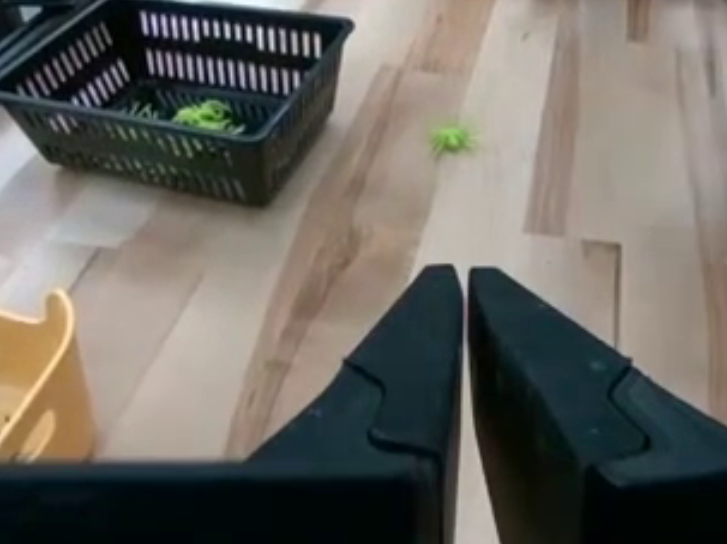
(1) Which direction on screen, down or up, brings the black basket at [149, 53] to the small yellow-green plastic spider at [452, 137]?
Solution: down
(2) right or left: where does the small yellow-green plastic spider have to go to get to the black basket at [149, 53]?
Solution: left
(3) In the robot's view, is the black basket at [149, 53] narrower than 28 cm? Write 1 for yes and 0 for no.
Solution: 1
